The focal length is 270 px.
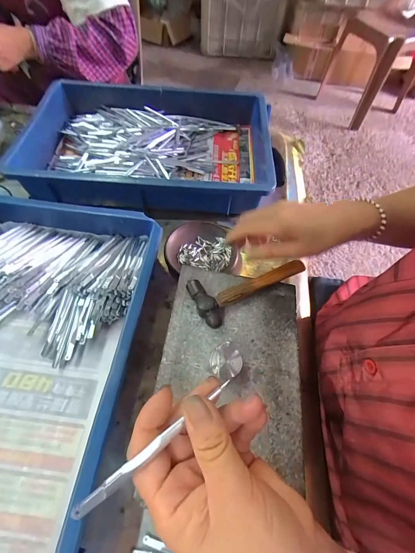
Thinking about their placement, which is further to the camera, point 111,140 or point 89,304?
point 111,140

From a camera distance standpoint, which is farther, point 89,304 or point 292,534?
point 89,304

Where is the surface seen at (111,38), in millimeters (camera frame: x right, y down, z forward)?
(-226, -559, 632)

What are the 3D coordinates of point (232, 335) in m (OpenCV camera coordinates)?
(0.029, 0.068, 0.311)

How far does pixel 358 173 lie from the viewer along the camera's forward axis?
140.2 cm

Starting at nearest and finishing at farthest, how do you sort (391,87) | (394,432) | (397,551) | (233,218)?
(394,432)
(397,551)
(233,218)
(391,87)

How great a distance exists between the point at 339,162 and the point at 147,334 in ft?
4.808

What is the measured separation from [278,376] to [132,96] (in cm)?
61.9

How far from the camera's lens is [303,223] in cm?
29.6

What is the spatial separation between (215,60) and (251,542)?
2.848 metres

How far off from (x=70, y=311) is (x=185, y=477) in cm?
26.0

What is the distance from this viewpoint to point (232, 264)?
42.6 cm

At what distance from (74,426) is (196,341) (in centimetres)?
16.7

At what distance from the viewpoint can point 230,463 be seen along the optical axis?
14.7cm

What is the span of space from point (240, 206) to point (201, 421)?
36.8 cm

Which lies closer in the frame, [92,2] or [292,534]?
[292,534]

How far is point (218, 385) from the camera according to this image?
0.566 feet

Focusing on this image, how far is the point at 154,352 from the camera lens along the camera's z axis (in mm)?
351

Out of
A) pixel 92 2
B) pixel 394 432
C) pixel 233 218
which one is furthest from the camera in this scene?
pixel 92 2

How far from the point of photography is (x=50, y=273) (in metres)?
0.367

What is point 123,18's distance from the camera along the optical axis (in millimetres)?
647

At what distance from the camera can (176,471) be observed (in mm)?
160

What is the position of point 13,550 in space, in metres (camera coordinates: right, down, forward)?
(-0.179, 0.253, 0.249)
